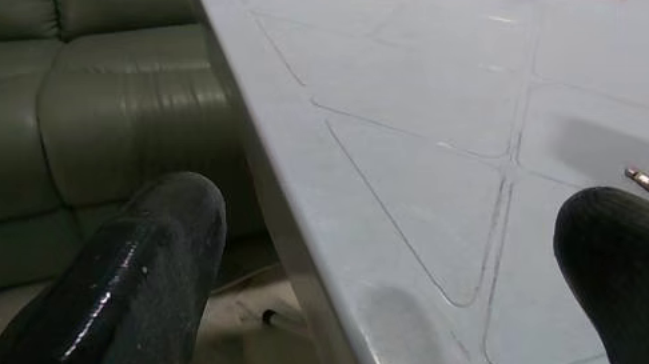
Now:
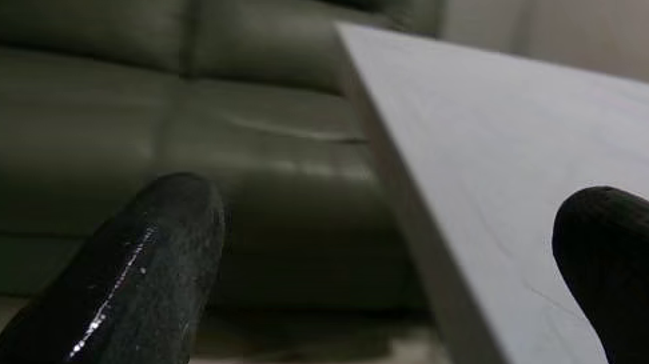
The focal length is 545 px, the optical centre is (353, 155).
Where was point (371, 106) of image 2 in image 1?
out of view
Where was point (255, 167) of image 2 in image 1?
[146, 108]
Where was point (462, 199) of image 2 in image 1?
[268, 57]
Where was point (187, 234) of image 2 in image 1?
on the gripper
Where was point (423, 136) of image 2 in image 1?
[243, 13]
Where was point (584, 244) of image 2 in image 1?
on the gripper
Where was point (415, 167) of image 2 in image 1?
[224, 40]
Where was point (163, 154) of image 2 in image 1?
[45, 117]
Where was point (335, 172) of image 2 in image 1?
[230, 93]
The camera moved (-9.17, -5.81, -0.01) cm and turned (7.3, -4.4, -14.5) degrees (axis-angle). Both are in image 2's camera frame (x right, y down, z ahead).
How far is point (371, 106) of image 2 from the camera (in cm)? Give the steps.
Match in image 1: out of view, so can't triangulate
Estimated depth: about 51.8 cm
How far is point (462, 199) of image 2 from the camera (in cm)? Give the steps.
Match in image 1: (268, 57)
Lens distortion: small
Corrected for the turn = (268, 57) rotated by (-7.3, 4.4, 14.5) degrees = (329, 115)
Shift in x = 329 - 462 = -133 px
Pixels from centre = 329 - 353 = -24 px
Depth = (focal length * move right - pixels from centre * move ahead) / shift = (545 * (-9.17) - (-24) * (-0.01)) / (-133) = (-4997.65 - 0.24) / (-133) = -4997.89 / (-133) = 37.6 cm
